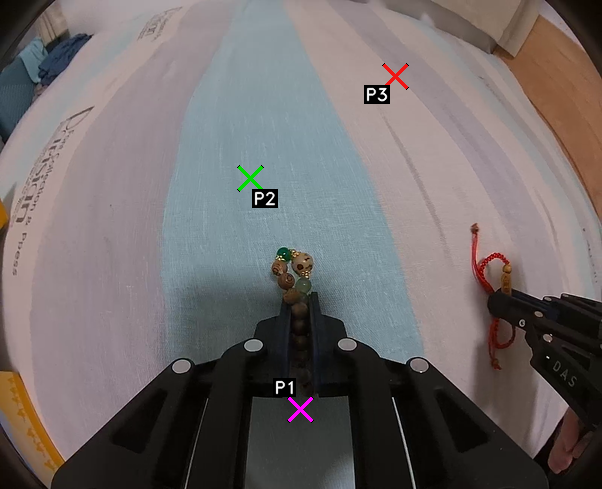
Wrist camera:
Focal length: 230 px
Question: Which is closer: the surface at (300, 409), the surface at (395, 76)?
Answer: surface at (300, 409)

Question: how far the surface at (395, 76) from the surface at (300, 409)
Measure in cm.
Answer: 40.8

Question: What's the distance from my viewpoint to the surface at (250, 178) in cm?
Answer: 14.9

